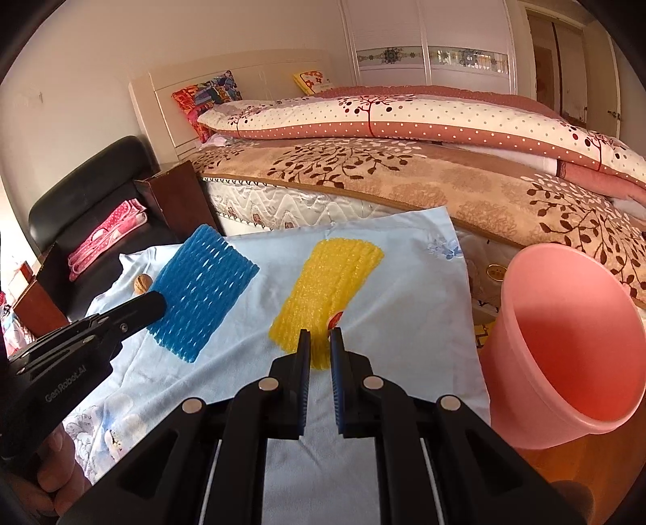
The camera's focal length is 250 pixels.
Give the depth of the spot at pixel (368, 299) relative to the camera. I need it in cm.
About 23.9 cm
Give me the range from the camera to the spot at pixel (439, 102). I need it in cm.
About 45.3 cm
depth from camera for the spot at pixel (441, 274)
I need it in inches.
About 9.7 in
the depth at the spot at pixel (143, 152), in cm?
About 95.0 cm
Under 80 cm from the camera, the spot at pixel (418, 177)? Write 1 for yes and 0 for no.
1
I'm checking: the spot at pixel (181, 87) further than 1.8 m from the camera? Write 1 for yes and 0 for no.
0
